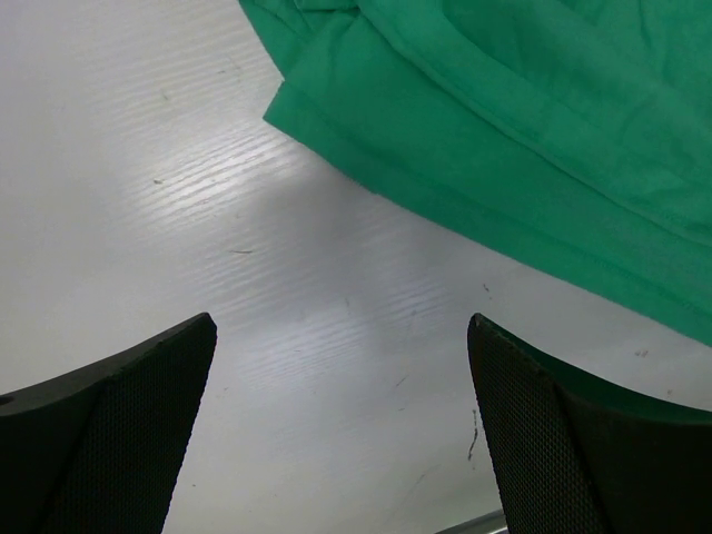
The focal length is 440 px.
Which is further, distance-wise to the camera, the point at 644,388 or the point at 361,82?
the point at 644,388

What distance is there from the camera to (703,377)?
298mm

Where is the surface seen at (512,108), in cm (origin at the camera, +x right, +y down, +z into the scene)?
(8.5, -8.8, 23.6)

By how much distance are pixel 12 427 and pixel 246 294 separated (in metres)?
0.193

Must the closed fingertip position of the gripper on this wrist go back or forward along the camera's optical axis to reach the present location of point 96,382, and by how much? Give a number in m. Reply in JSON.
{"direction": "back", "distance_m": 0.063}

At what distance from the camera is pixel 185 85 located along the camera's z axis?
0.221 meters

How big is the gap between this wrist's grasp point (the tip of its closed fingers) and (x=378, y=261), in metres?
0.110

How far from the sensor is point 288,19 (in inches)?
8.44

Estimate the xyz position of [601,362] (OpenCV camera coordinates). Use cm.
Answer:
(16.3, 6.0, 28.8)

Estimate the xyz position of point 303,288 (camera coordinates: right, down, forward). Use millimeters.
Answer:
(-31, 10, 256)

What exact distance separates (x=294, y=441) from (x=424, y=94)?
0.225m

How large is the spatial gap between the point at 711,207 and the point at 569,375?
0.247m

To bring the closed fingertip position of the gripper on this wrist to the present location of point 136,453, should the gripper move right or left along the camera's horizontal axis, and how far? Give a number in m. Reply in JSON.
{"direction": "left", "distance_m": 0.043}

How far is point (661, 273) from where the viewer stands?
0.890 feet

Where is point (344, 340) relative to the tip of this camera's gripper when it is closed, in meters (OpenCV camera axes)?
(-0.001, 0.026, 0.119)

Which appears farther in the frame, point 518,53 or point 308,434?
point 308,434

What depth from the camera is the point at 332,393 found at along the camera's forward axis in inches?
10.92

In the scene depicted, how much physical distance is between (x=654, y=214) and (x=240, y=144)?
24.5 centimetres

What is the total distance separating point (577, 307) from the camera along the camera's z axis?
275mm

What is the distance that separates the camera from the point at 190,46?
0.710 ft

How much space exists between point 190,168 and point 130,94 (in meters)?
0.046

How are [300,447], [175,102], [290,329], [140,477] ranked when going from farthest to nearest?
[300,447] → [290,329] → [175,102] → [140,477]

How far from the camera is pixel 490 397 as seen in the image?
4.78 inches

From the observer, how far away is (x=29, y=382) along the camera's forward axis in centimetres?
25.8

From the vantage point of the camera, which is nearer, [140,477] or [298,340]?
[140,477]

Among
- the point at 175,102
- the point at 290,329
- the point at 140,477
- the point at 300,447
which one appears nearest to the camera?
the point at 140,477
